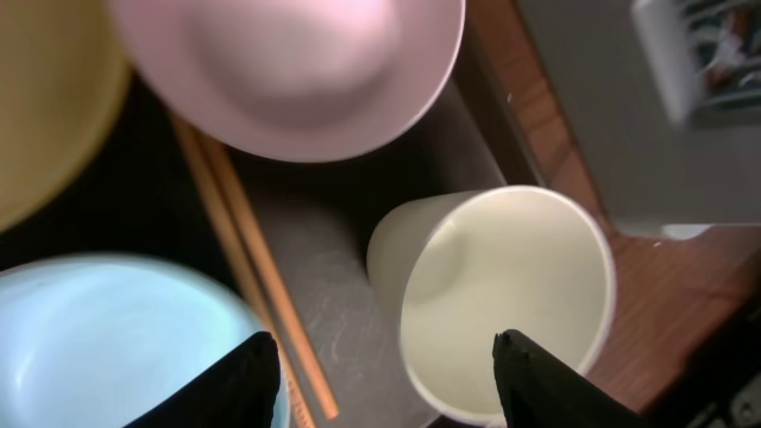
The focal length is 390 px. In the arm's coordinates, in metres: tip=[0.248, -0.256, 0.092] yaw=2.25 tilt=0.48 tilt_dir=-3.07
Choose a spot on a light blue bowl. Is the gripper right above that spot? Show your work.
Light blue bowl: pixel (120, 322)
Where the gripper would land: (324, 271)
Offset right in the image ~ -0.086 m
Offset up in the image ~ -0.018 m
Image right, in the arm's axes = (cos(yaw), sin(yaw)) = (cos(2.25), sin(2.25)) = (-0.628, 0.778)
Image up, in the arm's axes = (-sin(yaw), cos(yaw)) = (-0.778, -0.628)
Move = offset right * image right + offset up * image up = -0.086 * (-0.628, 0.778) + (-0.018) * (-0.778, -0.628) = (0.068, -0.056) m
Target = tip + move = (0.248, -0.256) + (0.068, -0.056) = (0.316, -0.312) m
Length of the move = sqrt(0.068**2 + (-0.056)**2) = 0.088 m
Lined up (within 0.02 m)? 0.088 >= 0.02, so no
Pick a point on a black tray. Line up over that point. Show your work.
Black tray: pixel (321, 203)
Where the gripper would land: (324, 271)
Offset right in the image ~ -0.001 m
Offset up in the image ~ 0.033 m
Image right, in the arm's axes = (cos(yaw), sin(yaw)) = (cos(2.25), sin(2.25)) = (-0.628, 0.778)
Image up, in the arm's axes = (-sin(yaw), cos(yaw)) = (-0.778, -0.628)
Move = offset right * image right + offset up * image up = -0.001 * (-0.628, 0.778) + 0.033 * (-0.778, -0.628) = (-0.025, -0.022) m
Target = tip + move = (0.248, -0.256) + (-0.025, -0.022) = (0.223, -0.278) m
Length of the move = sqrt((-0.025)**2 + (-0.022)**2) = 0.033 m
Lined up before moving (within 0.02 m)? 0.033 >= 0.02, so no
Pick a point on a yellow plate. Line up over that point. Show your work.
Yellow plate: pixel (64, 65)
Where the gripper would land: (324, 271)
Offset right in the image ~ -0.103 m
Offset up in the image ~ 0.088 m
Image right, in the arm's axes = (cos(yaw), sin(yaw)) = (cos(2.25), sin(2.25)) = (-0.628, 0.778)
Image up, in the arm's axes = (-sin(yaw), cos(yaw)) = (-0.778, -0.628)
Move = offset right * image right + offset up * image up = -0.103 * (-0.628, 0.778) + 0.088 * (-0.778, -0.628) = (-0.004, -0.135) m
Target = tip + move = (0.248, -0.256) + (-0.004, -0.135) = (0.244, -0.391) m
Length of the move = sqrt((-0.004)**2 + (-0.135)**2) = 0.135 m
Lined up before moving (within 0.02 m)? 0.135 >= 0.02, so no
